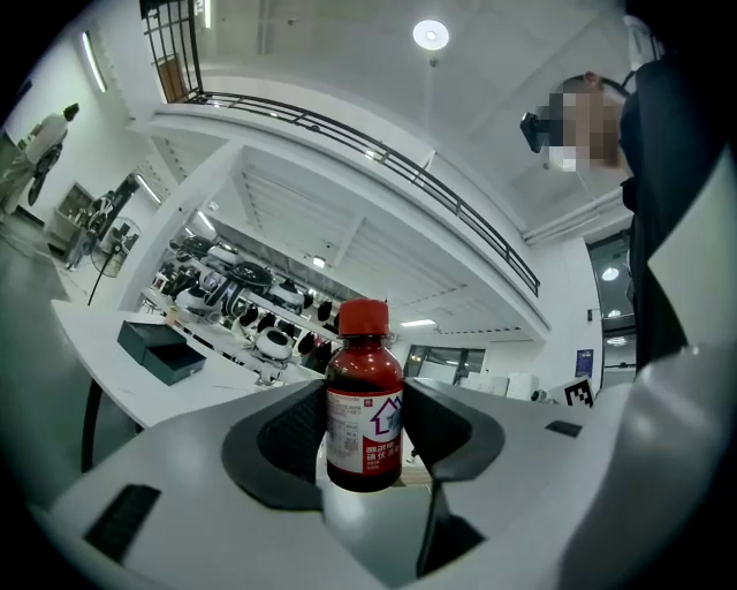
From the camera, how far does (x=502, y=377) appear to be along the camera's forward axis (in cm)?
248.6

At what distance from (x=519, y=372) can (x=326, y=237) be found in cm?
437.3

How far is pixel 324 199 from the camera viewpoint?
203.4 cm

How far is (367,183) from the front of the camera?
1.563 m

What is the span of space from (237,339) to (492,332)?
462.0 cm

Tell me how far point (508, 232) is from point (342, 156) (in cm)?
376.9

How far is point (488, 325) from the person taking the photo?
3328mm

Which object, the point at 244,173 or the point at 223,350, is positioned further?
the point at 244,173

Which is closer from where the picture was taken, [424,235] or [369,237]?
[424,235]

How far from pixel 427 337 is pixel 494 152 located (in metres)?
4.984

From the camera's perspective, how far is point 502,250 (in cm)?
248.1

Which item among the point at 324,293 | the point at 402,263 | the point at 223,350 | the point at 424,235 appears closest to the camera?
the point at 223,350

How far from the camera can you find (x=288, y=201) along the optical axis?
89.77 inches

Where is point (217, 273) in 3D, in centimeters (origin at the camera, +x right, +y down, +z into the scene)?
(-110.9, -15.5, 105.9)

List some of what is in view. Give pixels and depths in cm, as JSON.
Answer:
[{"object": "small dark-red bottle", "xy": [364, 414], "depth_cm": 9.5}]

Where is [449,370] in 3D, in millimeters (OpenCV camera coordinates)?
(2362, 2146, 4387)

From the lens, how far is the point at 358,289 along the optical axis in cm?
142.4

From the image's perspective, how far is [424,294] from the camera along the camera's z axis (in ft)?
10.722
